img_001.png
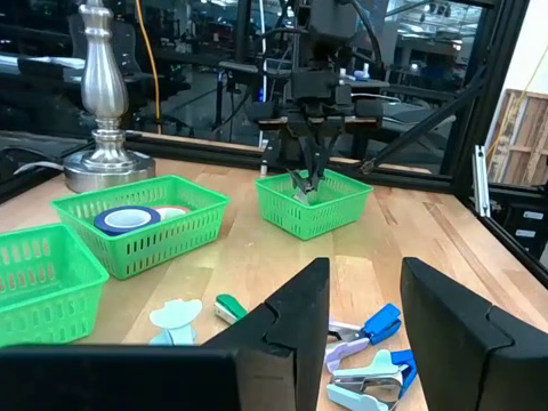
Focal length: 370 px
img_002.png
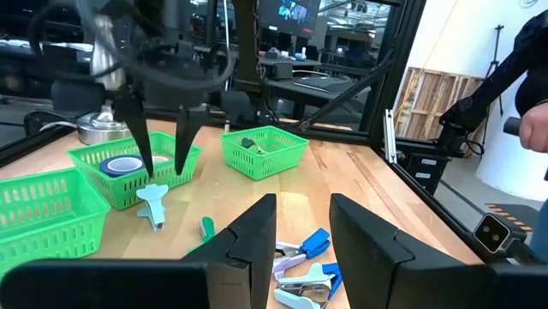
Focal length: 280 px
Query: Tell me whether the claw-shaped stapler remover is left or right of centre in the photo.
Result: Left.
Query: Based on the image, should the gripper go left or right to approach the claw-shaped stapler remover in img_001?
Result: Right.
